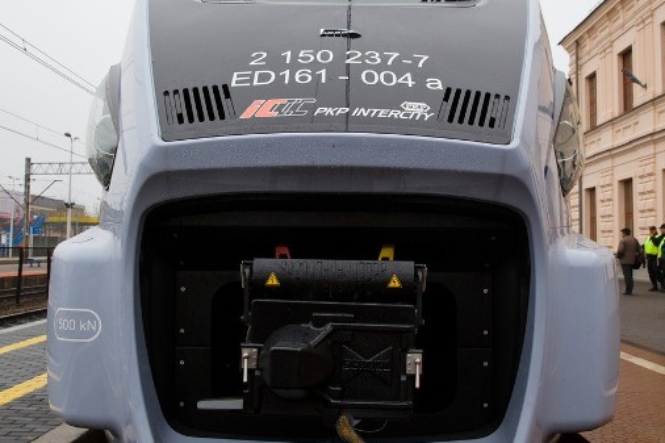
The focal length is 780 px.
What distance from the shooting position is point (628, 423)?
4419 mm

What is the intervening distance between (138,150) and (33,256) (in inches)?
699

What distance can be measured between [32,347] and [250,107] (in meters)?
6.88

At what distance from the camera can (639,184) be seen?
911 inches

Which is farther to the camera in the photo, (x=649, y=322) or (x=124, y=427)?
(x=649, y=322)

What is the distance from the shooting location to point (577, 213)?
2935cm

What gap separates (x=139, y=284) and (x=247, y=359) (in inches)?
15.5

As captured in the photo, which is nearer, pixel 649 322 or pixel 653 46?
pixel 649 322

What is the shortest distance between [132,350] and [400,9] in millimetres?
1324

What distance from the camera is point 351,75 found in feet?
7.23

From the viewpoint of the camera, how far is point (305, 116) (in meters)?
2.12

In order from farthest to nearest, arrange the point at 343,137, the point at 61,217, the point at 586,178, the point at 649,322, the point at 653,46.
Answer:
the point at 61,217 > the point at 586,178 > the point at 653,46 > the point at 649,322 > the point at 343,137

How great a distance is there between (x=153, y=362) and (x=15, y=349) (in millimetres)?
6464

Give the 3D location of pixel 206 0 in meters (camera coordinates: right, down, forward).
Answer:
(-0.41, -0.72, 2.52)

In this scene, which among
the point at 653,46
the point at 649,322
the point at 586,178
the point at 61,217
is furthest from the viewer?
the point at 61,217

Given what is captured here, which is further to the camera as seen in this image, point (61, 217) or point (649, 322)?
point (61, 217)

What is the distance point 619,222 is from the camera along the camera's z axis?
991 inches

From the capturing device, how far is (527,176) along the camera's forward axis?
83.4 inches

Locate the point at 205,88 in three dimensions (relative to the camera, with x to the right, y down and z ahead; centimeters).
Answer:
(-36, -38, 222)

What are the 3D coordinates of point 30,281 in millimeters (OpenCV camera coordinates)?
(-7081, 1413, 18462)

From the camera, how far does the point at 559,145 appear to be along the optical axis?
2575 millimetres

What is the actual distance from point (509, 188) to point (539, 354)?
47 centimetres

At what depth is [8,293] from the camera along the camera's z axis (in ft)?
54.5
